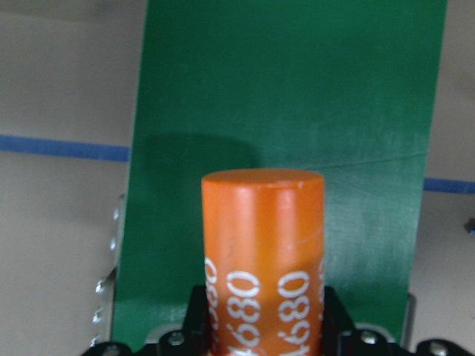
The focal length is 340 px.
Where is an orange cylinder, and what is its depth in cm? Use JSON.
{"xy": [263, 214], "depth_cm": 11.4}
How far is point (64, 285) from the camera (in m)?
0.228
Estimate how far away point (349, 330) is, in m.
0.118
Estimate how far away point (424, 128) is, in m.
0.178
